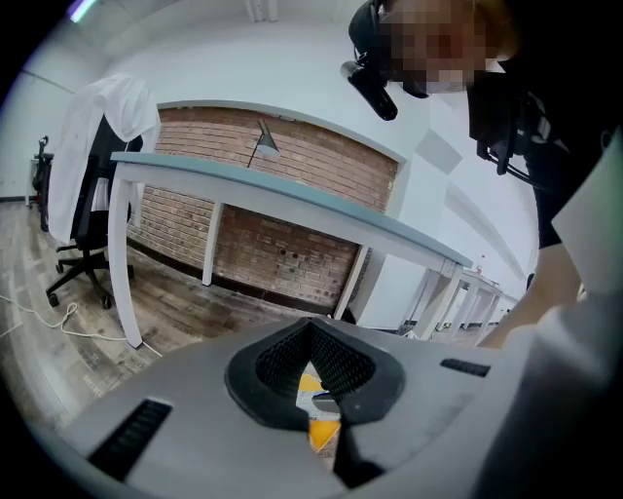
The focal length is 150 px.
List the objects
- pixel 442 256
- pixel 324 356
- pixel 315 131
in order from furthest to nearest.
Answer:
1. pixel 315 131
2. pixel 442 256
3. pixel 324 356

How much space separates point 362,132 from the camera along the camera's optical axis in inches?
32.99

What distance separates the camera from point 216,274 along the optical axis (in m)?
1.046

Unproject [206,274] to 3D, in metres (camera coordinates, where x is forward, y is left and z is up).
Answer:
(0.975, 0.779, -0.216)

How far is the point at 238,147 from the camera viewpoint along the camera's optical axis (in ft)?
2.979

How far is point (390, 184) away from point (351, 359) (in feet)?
4.246

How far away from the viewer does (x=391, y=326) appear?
1.037 meters

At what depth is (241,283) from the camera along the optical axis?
1.072 meters

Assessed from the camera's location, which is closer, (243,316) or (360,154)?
(243,316)

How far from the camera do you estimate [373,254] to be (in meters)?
1.089

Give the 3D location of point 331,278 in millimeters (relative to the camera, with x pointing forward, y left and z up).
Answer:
(1122, -171, -252)

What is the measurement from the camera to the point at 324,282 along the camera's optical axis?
1123mm

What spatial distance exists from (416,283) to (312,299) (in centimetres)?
83.2

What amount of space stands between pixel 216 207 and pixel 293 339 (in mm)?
1071

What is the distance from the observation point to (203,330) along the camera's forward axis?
0.620m

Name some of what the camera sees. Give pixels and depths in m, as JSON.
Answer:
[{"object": "wall", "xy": [283, 245], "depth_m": 1.051}]

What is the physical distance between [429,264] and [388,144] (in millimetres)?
984

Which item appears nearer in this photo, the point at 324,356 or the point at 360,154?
the point at 324,356
